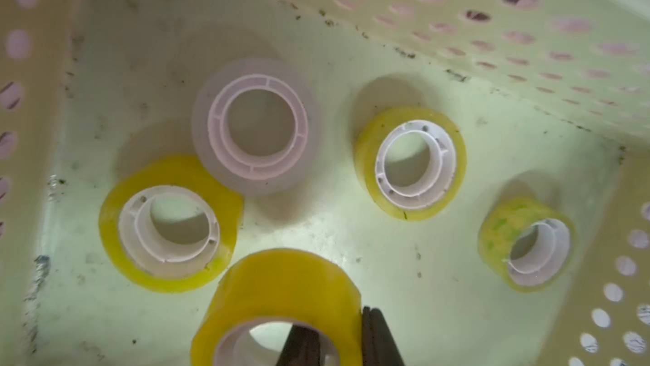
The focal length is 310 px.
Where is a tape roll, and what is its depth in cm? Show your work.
Position in the image: (175, 265)
Edge pixels: (127, 277), (212, 177)
Size in pixels = sqrt((212 - 127)^2 + (277 - 177)^2) = 131 px
True size: about 4.7 cm
Distance = focal length * true size / size in pixels = 310 * 4.7 / 131 = 11.1 cm
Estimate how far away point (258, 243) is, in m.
0.135
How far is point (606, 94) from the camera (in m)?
0.104
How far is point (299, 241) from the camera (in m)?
0.139
